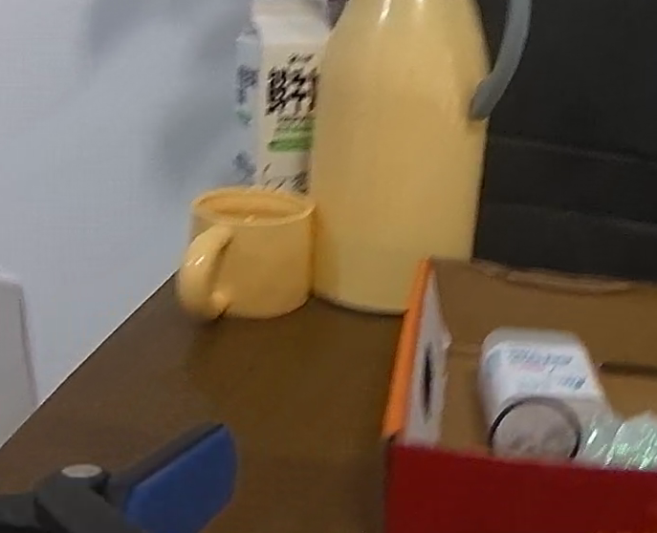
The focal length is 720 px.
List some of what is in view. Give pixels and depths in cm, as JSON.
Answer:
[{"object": "white jar", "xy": [537, 377], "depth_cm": 38.3}, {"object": "open orange-red cardboard box", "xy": [565, 522], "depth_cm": 26.8}]

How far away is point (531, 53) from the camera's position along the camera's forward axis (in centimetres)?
62.4

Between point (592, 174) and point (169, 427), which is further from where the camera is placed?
point (592, 174)

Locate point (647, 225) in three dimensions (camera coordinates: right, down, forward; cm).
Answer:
(30.5, -3.9, 63.7)

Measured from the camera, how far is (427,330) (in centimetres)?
41.3

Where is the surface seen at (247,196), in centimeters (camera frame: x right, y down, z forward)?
(-6.8, -5.7, 58.8)

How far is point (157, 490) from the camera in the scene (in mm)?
115

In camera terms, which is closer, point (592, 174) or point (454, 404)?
point (454, 404)

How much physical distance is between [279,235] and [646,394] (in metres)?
0.29

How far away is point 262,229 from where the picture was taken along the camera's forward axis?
1.707 ft

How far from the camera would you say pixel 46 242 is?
923mm

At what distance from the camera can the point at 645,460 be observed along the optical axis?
0.943ft

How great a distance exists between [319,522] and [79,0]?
0.72 m

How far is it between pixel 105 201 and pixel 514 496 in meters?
0.73

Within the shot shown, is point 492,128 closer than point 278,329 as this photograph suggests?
No

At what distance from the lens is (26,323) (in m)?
0.97

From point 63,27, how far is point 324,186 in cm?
48.9

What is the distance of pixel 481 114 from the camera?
1.690 ft
